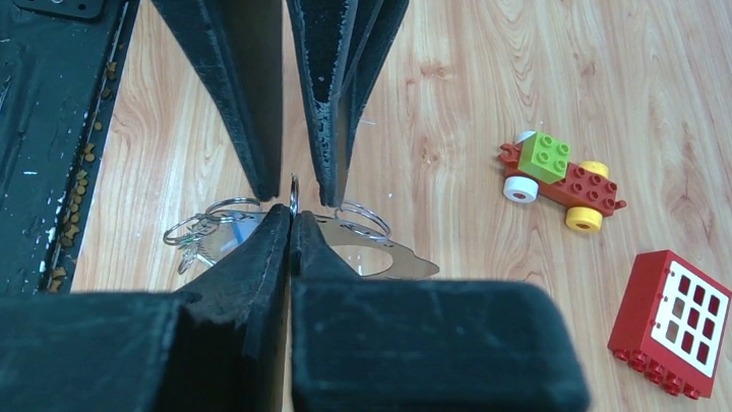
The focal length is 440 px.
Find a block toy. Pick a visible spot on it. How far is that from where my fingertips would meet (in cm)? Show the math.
Where the fingertips would meet: at (292, 218), depth ≈ 14.9 cm
Block toy: at (671, 317), depth ≈ 34.9 cm
Ahead = object depth - fingertip depth = 34.9 - 14.9 = 20.0 cm
Right of the fingertips ≈ 29.8 cm
Down from the fingertips ≈ 10.5 cm
Total distance = √(ahead² + right² + down²) = √(20.0² + 29.8² + 10.5²) = 37.4 cm
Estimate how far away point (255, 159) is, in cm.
13.4
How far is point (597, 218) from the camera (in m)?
0.375
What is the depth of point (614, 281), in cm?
38.8
